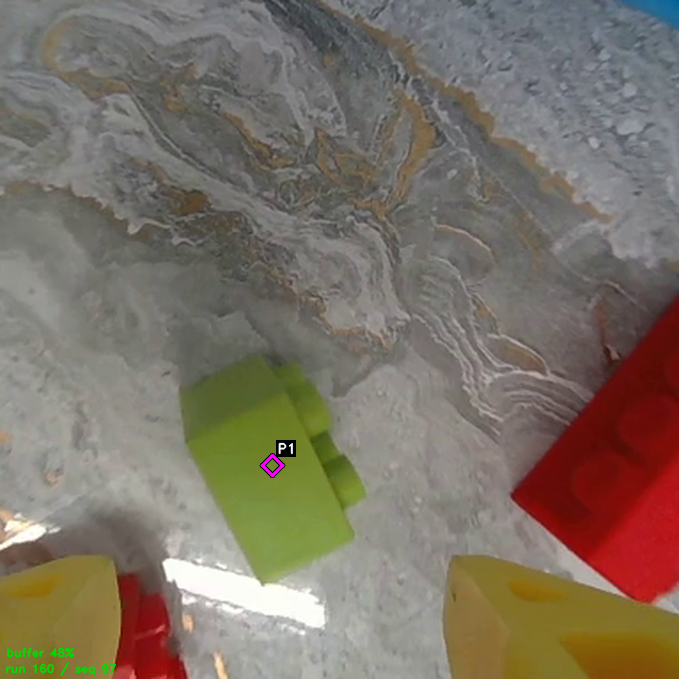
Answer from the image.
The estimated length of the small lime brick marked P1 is 4.0 cm.
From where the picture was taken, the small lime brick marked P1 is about 11.9 cm away.
